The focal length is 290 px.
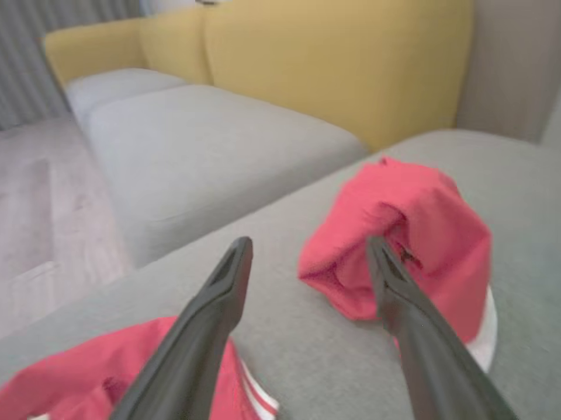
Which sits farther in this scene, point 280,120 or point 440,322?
point 280,120

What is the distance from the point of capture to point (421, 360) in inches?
2.40

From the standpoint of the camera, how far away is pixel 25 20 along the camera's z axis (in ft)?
7.990

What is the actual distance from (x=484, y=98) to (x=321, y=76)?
46.3 cm

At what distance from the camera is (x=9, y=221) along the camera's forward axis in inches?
49.02

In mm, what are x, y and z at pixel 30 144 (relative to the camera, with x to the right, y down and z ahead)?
(-1737, -452, 2107)

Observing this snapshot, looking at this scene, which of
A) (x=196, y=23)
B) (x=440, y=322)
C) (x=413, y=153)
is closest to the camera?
(x=440, y=322)

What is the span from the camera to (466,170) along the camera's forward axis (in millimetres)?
423

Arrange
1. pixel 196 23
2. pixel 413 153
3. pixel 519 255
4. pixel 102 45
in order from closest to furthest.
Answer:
pixel 519 255 < pixel 413 153 < pixel 196 23 < pixel 102 45

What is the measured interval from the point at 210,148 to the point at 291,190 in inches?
8.13

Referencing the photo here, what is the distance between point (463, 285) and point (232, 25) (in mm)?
1269

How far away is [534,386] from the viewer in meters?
0.174

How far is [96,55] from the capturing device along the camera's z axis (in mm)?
2156

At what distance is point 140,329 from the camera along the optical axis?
0.210 m

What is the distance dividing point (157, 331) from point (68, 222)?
47.90 inches

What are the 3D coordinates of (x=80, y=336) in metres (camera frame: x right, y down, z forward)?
(-0.186, 0.119, 0.273)

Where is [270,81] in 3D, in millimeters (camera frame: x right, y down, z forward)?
(-34, -462, 1053)

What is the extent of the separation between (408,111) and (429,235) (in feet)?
2.047

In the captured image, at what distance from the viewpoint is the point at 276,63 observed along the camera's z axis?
98.6 cm

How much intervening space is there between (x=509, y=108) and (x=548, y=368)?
2.564ft

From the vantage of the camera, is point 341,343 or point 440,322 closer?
point 440,322

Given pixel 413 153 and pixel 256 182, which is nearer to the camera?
pixel 413 153

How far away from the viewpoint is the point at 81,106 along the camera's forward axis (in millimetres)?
1468
